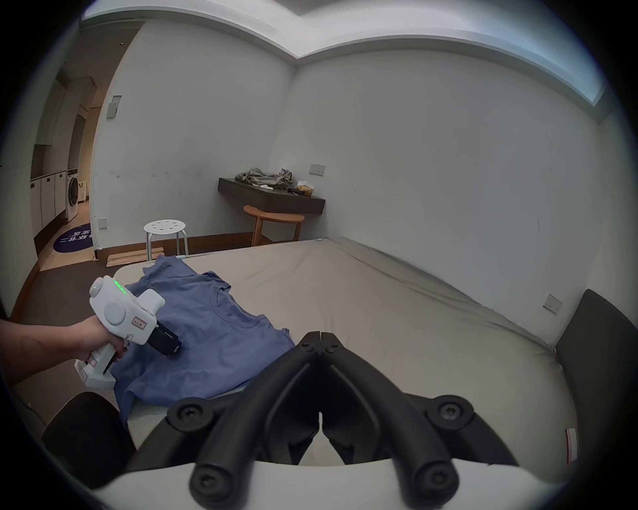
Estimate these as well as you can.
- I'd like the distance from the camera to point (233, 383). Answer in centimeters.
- Somewhere near 28 cm.
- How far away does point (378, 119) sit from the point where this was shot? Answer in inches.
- It's about 46 in away.
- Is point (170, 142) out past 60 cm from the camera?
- yes
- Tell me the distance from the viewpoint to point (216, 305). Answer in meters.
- Approximately 0.47 m.
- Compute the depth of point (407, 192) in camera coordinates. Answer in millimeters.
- Maybe 1171 mm.
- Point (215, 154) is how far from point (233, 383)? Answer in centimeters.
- I get 195 cm.
